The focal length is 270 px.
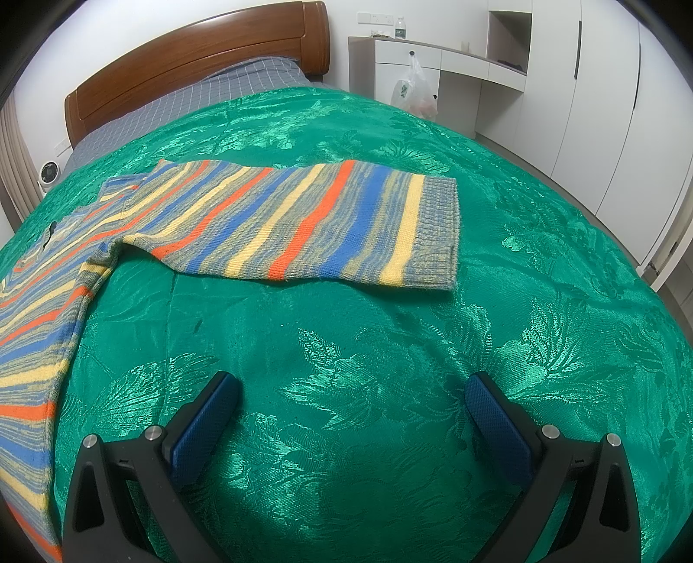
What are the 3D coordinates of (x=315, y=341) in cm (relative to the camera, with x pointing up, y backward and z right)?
(-1.8, -11.1, -1.5)

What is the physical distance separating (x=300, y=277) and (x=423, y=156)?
0.17 meters

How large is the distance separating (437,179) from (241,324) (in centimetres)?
16.4

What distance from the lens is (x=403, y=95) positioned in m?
1.09

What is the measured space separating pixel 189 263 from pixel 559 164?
202.2 centimetres

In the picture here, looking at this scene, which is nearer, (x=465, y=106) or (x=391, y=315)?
(x=391, y=315)

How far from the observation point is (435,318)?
11.7 centimetres

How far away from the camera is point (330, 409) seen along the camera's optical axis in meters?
0.10

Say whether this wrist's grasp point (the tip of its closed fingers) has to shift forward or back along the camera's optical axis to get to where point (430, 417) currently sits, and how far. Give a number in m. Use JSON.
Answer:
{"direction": "back", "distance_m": 0.037}

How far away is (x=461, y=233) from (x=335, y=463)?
0.461ft

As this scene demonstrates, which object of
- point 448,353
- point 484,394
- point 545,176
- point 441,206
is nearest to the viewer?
point 484,394

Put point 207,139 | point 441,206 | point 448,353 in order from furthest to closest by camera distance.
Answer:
1. point 207,139
2. point 441,206
3. point 448,353

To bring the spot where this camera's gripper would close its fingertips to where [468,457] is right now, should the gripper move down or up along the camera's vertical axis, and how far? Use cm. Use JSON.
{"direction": "down", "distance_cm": 2.4}

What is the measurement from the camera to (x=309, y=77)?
1181 millimetres

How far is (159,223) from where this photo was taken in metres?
0.17

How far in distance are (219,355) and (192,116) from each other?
844 millimetres

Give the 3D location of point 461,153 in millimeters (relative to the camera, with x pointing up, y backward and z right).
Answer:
(144, -222, 111)

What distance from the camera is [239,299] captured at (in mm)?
130

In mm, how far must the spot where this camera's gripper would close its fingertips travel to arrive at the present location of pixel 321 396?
34

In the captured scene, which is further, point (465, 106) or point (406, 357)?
point (465, 106)

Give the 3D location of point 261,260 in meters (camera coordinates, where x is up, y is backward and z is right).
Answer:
(0.021, -0.139, -0.048)

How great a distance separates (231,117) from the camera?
0.41 metres

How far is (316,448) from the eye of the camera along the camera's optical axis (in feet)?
0.28

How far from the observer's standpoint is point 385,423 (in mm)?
92

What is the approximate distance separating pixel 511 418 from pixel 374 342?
0.203 ft

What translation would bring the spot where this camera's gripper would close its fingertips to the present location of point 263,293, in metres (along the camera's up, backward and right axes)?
(0.039, -0.001, -0.045)

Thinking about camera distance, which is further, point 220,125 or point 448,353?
point 220,125
